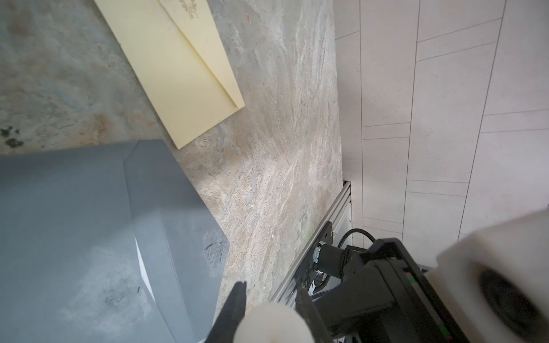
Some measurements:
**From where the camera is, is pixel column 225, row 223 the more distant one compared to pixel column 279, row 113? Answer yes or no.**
No.

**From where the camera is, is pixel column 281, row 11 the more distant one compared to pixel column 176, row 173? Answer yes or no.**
Yes.

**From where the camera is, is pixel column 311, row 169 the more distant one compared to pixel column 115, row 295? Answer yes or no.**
Yes.

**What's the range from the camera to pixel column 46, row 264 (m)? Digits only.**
0.128

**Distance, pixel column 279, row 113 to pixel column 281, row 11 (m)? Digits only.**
0.151

